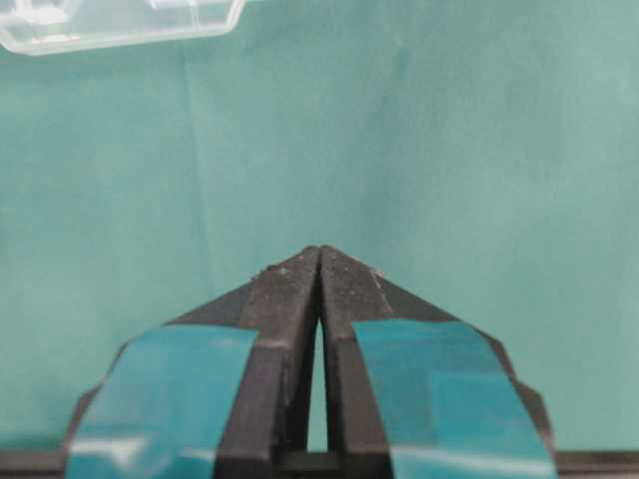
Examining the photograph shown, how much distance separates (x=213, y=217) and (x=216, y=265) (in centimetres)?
2.4

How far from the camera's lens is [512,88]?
0.934 feet

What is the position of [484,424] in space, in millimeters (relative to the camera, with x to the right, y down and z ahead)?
(18, 20, 66)

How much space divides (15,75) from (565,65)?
239mm

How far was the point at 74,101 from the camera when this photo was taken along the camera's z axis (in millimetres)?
270

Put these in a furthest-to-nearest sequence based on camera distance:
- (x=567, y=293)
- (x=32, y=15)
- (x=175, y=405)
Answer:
(x=567, y=293) > (x=32, y=15) > (x=175, y=405)

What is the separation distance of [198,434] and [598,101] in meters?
0.28

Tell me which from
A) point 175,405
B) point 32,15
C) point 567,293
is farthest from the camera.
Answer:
point 567,293

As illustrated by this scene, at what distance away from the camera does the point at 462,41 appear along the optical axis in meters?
0.28

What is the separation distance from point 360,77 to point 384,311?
0.19 m

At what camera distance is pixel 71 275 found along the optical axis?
296 mm

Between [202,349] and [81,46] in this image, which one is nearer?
[202,349]

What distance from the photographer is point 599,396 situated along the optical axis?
34.4 cm

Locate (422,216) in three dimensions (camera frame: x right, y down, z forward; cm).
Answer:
(5.4, -0.9, 30.1)

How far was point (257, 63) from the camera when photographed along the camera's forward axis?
27.1 centimetres

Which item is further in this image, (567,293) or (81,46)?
(567,293)

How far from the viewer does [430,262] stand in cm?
30.9

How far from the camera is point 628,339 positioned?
1.098ft

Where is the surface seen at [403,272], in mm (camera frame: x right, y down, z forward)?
(46, 19, 310)

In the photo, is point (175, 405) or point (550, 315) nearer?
point (175, 405)

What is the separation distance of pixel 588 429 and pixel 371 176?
19.4 cm

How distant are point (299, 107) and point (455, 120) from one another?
0.07 m

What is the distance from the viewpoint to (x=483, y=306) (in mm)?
320
